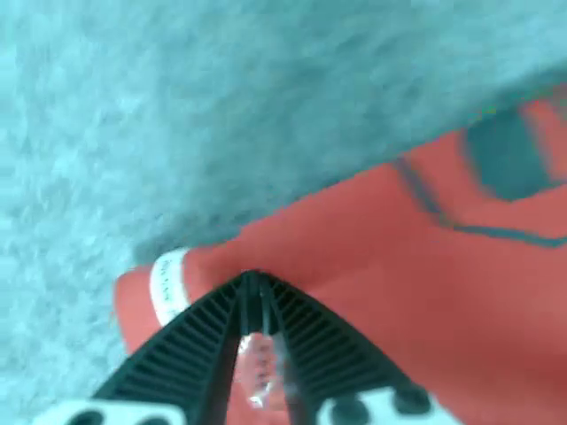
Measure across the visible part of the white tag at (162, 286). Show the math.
True size ~ 1.1 cm
Opposite edges: (149, 287), (183, 286)
Size in the image = sqrt((183 - 149)**2 + (287 - 286)**2) = 34 px
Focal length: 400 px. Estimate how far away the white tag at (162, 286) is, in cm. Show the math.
Distance = focal length * true size / size in the image = 400 * 1.1 / 34 = 12.9 cm
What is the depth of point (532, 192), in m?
0.121
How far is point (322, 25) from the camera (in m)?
0.126
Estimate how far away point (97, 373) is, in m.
0.154
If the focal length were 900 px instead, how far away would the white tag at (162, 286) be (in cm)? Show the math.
Distance = focal length * true size / size in the image = 900 * 1.1 / 34 = 29.1 cm
